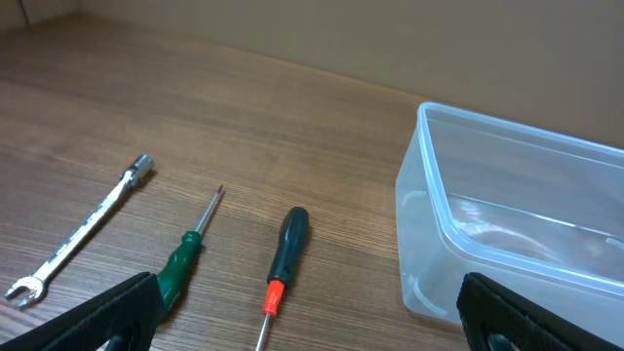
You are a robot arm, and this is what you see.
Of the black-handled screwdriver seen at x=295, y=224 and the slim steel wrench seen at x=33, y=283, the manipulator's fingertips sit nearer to the black-handled screwdriver.
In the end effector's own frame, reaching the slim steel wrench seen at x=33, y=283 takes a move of 7.2 inches to the left, 3.2 inches down and 3.2 inches forward.
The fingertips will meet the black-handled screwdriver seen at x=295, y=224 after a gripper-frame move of 0.5 inches to the left, 3.3 inches down and 6.0 inches forward.
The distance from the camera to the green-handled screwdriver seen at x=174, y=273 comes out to 8.7 inches.
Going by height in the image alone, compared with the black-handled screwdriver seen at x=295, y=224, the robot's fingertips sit lower.
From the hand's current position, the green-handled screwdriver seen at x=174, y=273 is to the left.
